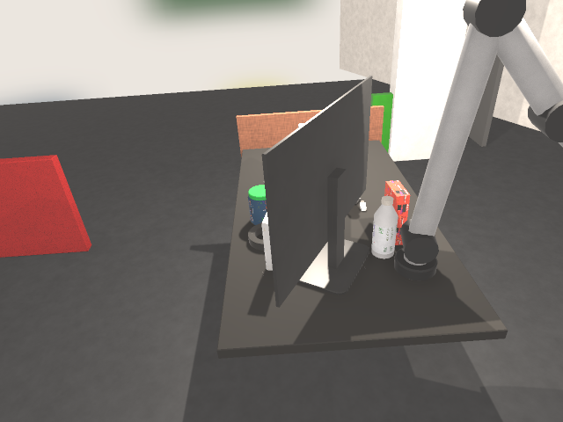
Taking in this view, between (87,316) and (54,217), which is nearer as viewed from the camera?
(87,316)

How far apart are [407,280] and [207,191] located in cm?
207.0

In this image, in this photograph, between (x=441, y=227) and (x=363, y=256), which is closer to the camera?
(x=363, y=256)

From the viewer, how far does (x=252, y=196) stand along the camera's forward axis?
1.212 meters

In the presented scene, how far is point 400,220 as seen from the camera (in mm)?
1091

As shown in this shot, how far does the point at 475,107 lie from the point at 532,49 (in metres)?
0.132

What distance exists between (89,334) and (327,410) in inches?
43.29

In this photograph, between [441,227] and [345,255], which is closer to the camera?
[345,255]

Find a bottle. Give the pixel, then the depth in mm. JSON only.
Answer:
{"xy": [384, 229], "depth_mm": 1039}

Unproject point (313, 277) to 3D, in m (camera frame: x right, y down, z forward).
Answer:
(0.084, 0.173, 1.025)

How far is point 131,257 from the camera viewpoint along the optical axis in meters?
2.234

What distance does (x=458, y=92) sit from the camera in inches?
30.65

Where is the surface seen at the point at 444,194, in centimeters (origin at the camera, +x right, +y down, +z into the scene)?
(37.2, -3.7, 89.4)

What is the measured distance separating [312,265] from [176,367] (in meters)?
0.870

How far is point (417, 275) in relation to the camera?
99.2 cm

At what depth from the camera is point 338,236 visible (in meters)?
1.003

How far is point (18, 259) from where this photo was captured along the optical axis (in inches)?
89.74

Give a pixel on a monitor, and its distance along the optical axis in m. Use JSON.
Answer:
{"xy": [318, 196], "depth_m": 0.898}

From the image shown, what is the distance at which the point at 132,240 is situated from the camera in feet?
7.800
